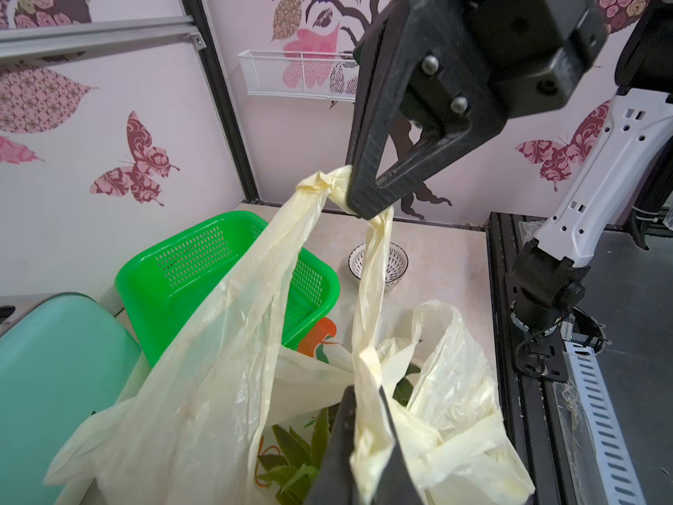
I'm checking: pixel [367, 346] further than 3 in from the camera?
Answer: Yes
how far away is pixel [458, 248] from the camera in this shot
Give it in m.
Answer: Close to 0.634 m.
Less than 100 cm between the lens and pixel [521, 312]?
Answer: Yes
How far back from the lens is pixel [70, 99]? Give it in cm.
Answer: Estimated at 51.8 cm.
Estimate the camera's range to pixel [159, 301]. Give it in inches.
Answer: It's roughly 23.0 in from the lens.
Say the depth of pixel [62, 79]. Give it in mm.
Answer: It's 505 mm away.
